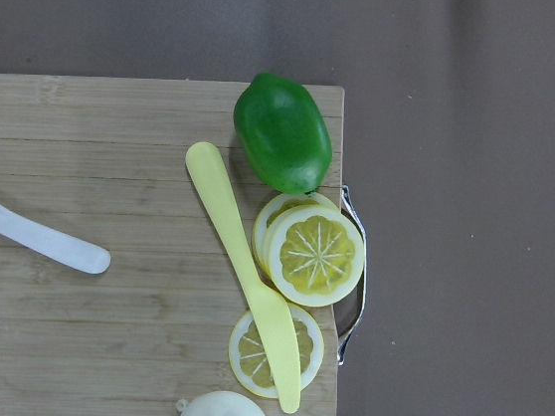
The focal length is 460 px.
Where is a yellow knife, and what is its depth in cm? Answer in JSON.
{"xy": [204, 163], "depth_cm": 28.4}
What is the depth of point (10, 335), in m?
0.29
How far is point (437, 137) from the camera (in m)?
0.31
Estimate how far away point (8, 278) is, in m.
0.29
